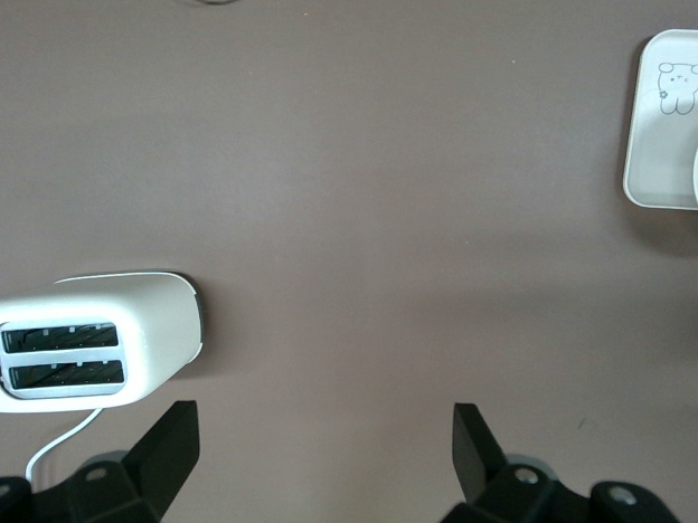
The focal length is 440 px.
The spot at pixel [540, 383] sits 61 cm from the camera.
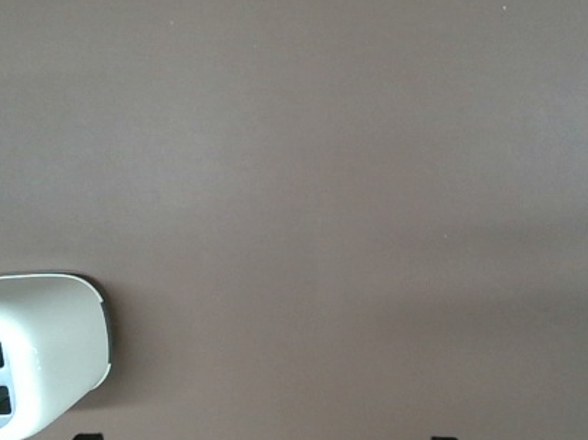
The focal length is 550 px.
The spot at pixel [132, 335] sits 61 cm from the camera.
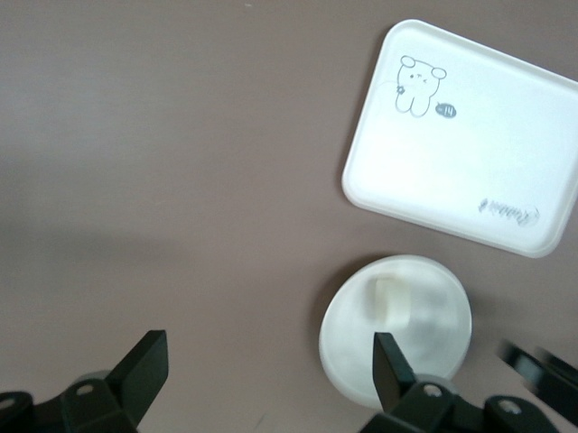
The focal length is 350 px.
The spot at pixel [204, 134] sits 40 cm from the camera.
